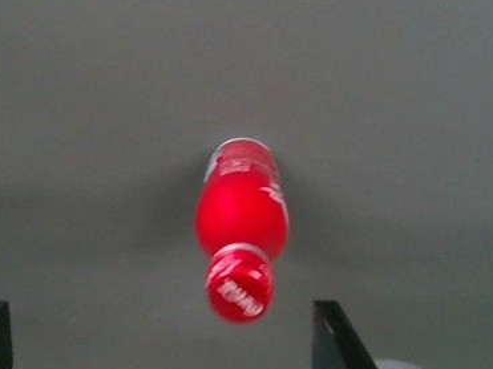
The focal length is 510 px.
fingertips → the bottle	11 centimeters
